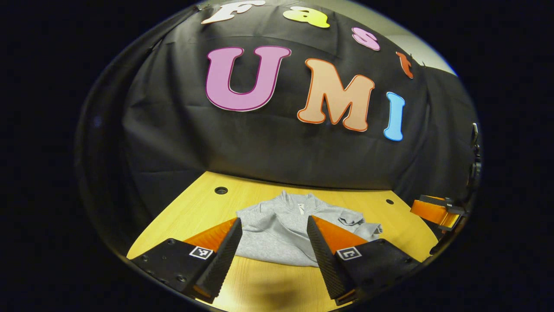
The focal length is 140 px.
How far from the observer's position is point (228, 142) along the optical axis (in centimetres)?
52.5

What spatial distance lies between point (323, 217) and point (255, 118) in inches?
18.04

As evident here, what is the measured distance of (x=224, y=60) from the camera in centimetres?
37.3

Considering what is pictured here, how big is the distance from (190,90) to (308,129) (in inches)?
20.21

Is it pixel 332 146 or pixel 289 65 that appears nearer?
pixel 289 65

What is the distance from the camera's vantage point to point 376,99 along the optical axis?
1.407 feet

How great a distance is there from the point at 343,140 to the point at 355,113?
13.8 cm

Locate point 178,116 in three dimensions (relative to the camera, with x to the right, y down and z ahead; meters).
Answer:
(-0.420, -0.204, 0.450)

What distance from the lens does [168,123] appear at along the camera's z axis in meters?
0.439

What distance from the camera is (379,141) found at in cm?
49.3

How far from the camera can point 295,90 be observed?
0.432 m

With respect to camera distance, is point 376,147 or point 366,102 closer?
point 366,102

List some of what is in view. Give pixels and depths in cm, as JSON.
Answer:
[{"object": "grey zip-collar sweatshirt", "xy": [277, 232], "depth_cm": 31.5}, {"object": "wooden table", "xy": [191, 212], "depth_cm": 34.0}]

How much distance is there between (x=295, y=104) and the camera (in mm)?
455

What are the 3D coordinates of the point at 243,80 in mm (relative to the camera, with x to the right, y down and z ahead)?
(-121, -324, 416)

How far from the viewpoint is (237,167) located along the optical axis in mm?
574

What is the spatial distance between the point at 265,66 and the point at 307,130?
0.312 m
